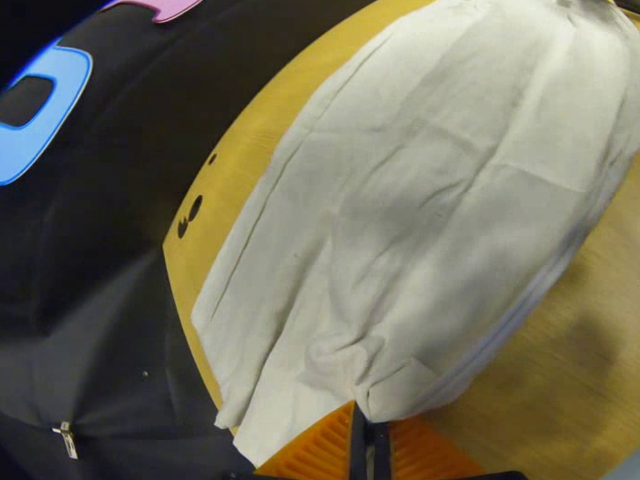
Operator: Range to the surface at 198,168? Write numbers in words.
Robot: Fifty-eight centimetres.
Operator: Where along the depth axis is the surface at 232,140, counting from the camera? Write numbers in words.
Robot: Fifty-one centimetres.
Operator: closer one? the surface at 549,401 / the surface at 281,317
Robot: The surface at 549,401.
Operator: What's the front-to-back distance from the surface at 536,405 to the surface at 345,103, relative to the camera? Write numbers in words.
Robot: Seventeen centimetres.
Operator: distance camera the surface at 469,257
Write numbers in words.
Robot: Twelve centimetres.
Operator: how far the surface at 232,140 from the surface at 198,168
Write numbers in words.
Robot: Thirteen centimetres.
